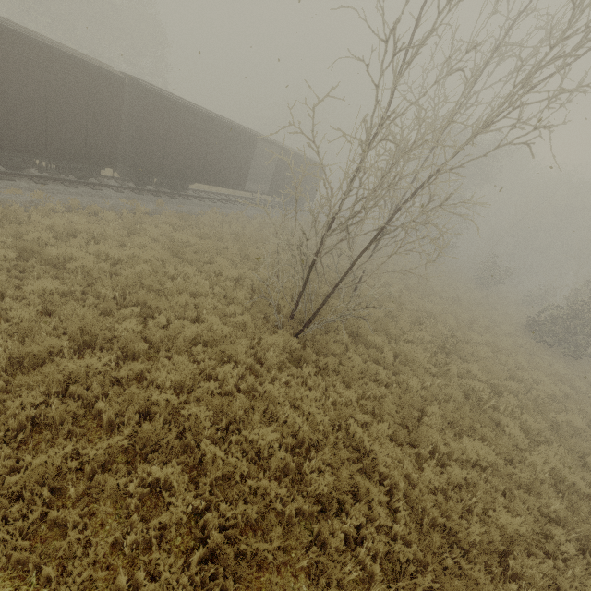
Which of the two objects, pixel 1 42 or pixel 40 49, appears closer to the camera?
pixel 1 42

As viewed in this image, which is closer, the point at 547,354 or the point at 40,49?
the point at 40,49

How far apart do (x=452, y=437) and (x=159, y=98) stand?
682 inches

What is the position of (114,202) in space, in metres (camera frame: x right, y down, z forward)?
(-8.23, -4.23, 13.48)

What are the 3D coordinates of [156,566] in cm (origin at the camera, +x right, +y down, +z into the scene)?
(-170, 332, 362)

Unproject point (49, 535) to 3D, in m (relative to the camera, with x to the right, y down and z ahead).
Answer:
(-3.05, 2.97, 3.66)

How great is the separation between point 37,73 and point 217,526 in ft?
47.5

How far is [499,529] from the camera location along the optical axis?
5648 mm

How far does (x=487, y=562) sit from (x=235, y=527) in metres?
4.62

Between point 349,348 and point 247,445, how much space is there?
5.02 m

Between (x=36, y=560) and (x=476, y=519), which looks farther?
(x=476, y=519)

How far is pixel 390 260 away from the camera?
934 inches

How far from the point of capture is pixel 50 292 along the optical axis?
22.6 ft

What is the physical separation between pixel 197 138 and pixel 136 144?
10.8 ft

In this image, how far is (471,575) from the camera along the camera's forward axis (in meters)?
4.65

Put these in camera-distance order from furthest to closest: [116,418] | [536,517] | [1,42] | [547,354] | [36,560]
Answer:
[547,354] > [1,42] > [536,517] > [116,418] > [36,560]

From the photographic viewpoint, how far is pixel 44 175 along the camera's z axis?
12.2 meters

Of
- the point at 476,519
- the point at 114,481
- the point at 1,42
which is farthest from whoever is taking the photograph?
the point at 1,42

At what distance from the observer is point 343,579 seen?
13.7 ft

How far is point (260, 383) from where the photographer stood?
702 cm

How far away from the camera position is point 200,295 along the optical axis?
9.48m

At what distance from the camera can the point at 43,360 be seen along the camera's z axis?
5.59 metres

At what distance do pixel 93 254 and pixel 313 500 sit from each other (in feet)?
30.2
